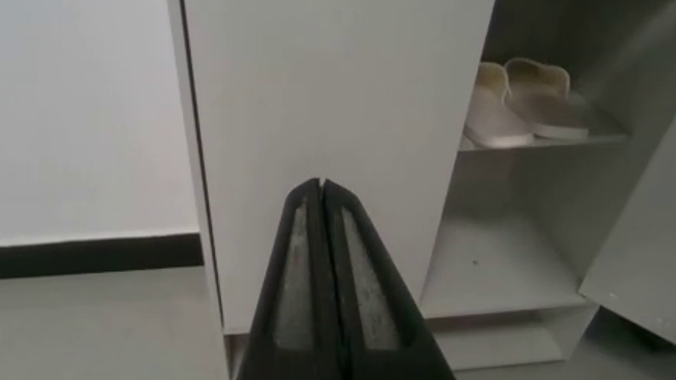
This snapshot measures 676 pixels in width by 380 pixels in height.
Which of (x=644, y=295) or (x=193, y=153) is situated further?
(x=644, y=295)

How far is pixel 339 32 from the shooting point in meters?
0.380

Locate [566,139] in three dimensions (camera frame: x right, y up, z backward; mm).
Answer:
(238, 52, -561)

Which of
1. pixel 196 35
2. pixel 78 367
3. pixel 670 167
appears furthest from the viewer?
pixel 78 367

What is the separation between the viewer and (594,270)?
24.82 inches

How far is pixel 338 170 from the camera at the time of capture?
0.454 m

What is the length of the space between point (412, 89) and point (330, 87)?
0.070 metres

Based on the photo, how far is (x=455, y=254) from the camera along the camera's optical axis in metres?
0.704

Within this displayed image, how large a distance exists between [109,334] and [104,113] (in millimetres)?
324

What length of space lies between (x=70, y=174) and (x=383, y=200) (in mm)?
470

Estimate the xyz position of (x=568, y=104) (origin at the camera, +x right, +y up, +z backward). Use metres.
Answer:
(0.263, 0.097, -0.618)

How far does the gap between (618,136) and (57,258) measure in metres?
0.786

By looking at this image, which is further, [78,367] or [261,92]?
[78,367]

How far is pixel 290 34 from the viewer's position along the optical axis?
371 mm

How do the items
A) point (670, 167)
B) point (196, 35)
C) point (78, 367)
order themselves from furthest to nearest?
1. point (78, 367)
2. point (670, 167)
3. point (196, 35)

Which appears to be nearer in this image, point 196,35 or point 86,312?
point 196,35

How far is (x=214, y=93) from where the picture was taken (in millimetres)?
382

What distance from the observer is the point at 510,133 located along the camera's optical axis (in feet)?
1.781

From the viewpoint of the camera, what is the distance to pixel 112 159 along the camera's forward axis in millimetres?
686

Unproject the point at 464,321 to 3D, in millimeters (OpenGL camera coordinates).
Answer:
(184, -194, -754)

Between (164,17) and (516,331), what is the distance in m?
0.643

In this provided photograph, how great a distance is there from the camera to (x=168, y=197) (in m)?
0.741

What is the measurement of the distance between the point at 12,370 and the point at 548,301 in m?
0.729
